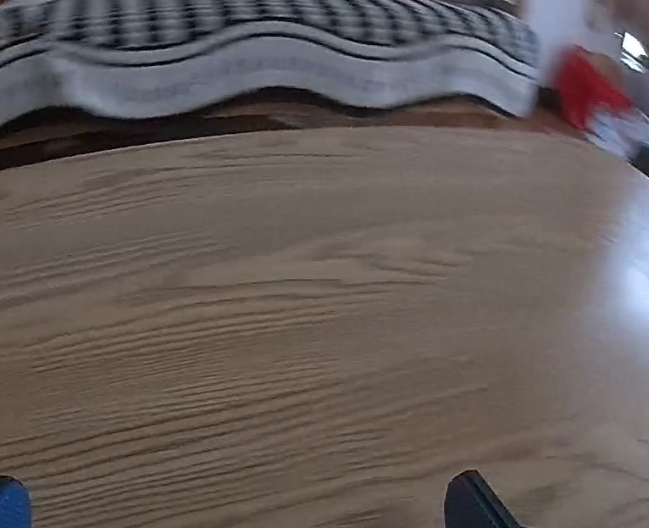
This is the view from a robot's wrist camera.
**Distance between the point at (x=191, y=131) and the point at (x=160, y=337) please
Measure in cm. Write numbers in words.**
seventy-two centimetres

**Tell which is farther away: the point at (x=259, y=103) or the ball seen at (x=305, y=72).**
can't see any ball

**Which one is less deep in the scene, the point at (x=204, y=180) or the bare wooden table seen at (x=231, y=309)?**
the bare wooden table seen at (x=231, y=309)

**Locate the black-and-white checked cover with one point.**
(x=163, y=21)

